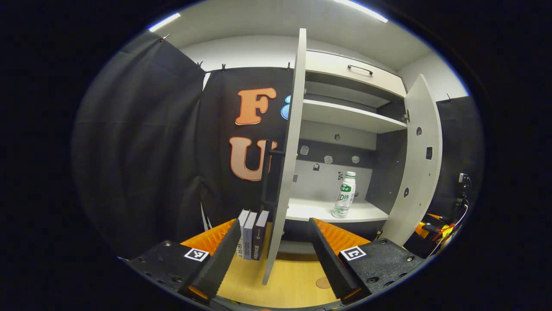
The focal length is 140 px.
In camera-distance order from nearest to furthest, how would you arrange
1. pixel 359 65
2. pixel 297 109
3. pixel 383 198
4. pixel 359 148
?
pixel 297 109
pixel 359 65
pixel 383 198
pixel 359 148

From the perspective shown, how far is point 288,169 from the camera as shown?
0.606ft

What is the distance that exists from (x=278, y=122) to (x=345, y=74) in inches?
21.86

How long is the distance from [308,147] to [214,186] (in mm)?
720

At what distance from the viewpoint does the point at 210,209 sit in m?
0.90

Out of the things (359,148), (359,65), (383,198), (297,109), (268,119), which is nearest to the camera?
(297,109)

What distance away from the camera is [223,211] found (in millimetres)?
951

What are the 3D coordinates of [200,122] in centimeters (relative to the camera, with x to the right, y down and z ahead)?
(-53.8, -28.0, 86.1)

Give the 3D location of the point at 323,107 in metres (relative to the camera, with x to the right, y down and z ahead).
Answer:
(0.174, -0.206, 0.453)

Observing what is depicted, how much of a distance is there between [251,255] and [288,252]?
0.548 ft

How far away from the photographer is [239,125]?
0.90 metres

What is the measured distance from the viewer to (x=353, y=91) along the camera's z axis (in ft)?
1.67

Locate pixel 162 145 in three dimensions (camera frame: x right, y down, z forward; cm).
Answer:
(-63.8, -7.3, 58.3)

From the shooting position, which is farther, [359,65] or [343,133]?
[343,133]

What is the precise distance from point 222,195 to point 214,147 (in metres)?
0.40

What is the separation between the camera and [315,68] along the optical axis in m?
0.41

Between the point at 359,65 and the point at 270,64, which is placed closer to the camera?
the point at 359,65

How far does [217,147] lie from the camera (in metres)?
0.92

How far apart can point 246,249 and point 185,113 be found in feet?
3.10

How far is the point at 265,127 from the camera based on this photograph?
2.909 feet

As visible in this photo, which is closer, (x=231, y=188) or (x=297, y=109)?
(x=297, y=109)

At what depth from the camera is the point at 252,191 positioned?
918mm

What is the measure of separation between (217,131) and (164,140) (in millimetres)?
398
